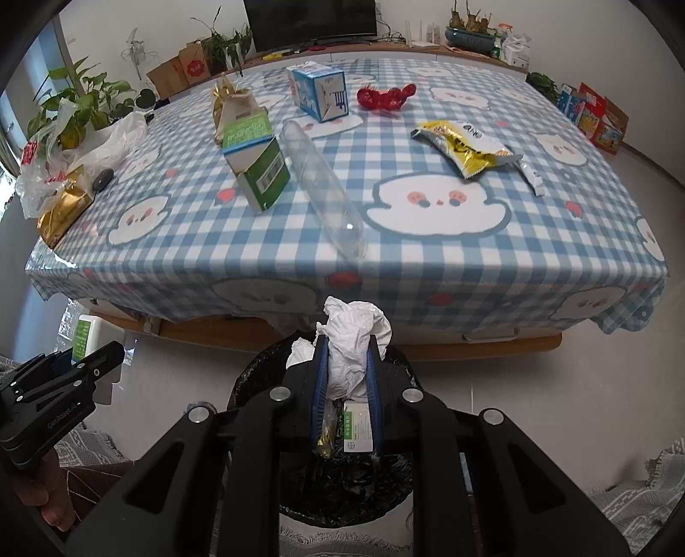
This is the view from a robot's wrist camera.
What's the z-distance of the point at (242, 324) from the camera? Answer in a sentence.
The depth of the point at (242, 324) is 48.8 cm.
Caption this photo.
Clearing litter from a table
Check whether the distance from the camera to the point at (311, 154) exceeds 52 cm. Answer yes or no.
No
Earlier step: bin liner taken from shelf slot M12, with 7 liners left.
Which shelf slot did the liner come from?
Slot M12
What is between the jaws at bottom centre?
It is a crumpled white tissue.
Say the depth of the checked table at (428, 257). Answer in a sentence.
The depth at the checked table at (428, 257) is 17.8 cm.
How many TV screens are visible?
Just one
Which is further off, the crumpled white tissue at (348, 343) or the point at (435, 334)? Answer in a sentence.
Of the crumpled white tissue at (348, 343) and the point at (435, 334), the more distant from the viewpoint is the point at (435, 334).
